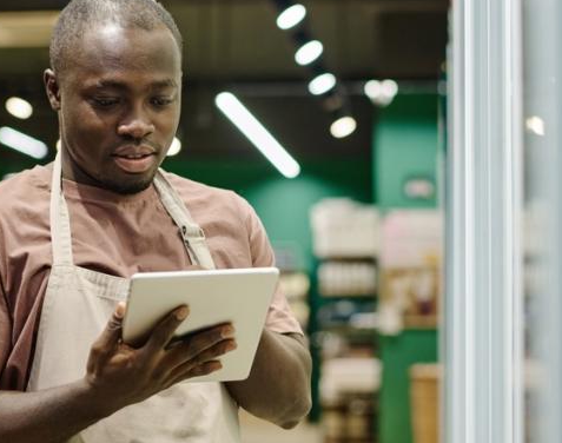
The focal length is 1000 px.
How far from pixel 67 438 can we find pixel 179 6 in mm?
10287

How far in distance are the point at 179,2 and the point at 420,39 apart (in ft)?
13.3

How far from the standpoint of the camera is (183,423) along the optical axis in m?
1.52

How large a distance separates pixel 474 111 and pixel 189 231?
67cm

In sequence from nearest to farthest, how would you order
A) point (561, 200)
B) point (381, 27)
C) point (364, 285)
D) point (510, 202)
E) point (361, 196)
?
1. point (561, 200)
2. point (510, 202)
3. point (381, 27)
4. point (364, 285)
5. point (361, 196)

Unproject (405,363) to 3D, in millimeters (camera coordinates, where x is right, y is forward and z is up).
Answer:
(1056, 8471, -1200)

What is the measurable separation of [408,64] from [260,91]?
5.85 meters

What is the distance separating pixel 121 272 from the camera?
1523 mm

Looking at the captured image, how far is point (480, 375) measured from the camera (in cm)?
188

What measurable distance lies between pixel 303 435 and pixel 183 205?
11114 mm

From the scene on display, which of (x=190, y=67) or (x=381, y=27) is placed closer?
(x=381, y=27)

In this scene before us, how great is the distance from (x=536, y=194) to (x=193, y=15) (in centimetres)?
1101

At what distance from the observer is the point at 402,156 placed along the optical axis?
28.6 ft

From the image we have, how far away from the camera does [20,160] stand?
14.7 meters

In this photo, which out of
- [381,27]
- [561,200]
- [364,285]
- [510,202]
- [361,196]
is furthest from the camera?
[361,196]

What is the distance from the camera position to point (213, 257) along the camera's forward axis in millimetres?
1618

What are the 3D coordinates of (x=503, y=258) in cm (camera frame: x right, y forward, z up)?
(35, 158, -6)

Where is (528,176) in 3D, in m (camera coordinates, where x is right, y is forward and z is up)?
(0.26, 1.06, 0.05)

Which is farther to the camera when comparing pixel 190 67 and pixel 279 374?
pixel 190 67

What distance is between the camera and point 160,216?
1.61 m

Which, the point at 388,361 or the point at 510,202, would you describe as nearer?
the point at 510,202

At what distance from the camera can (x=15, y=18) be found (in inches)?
293

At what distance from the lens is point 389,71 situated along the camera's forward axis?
787 cm
